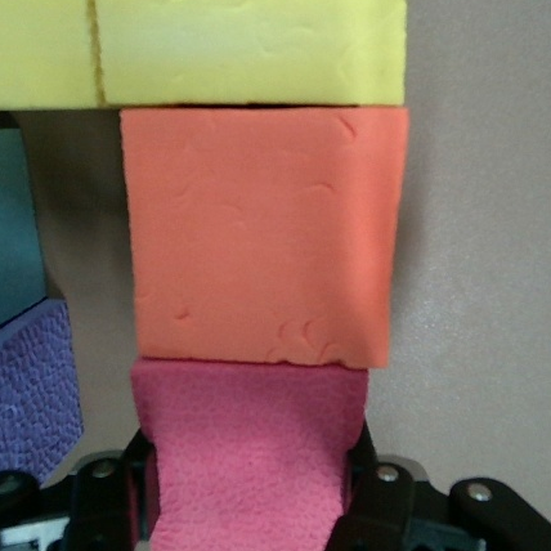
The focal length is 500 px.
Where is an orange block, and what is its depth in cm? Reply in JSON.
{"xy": [264, 209], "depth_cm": 10.9}
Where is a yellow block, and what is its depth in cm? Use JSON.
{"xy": [210, 22], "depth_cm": 9.8}
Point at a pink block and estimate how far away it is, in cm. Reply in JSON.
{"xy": [252, 438], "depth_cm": 13.0}
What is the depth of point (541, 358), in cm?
17.3
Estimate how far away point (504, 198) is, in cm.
15.9
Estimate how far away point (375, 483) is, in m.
0.112
